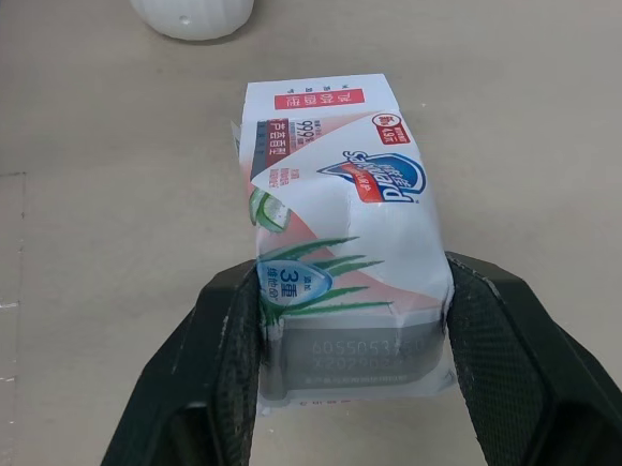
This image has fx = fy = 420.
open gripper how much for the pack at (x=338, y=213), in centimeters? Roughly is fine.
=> 4
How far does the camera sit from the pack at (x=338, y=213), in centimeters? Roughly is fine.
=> 9
